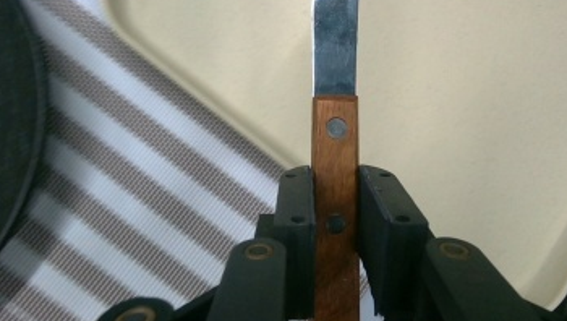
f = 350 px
the surface at (535, 281) depth from viewpoint: 174 millimetres
line length the surface at (481, 190) to the surface at (527, 255): 43 millimetres
direct distance the surface at (295, 26)–the surface at (36, 305): 186 millimetres
the surface at (481, 190) depth from viewpoint: 180 millimetres
dist the surface at (535, 281) to the surface at (138, 102): 227 millimetres
depth reading for the surface at (36, 305): 168 millimetres
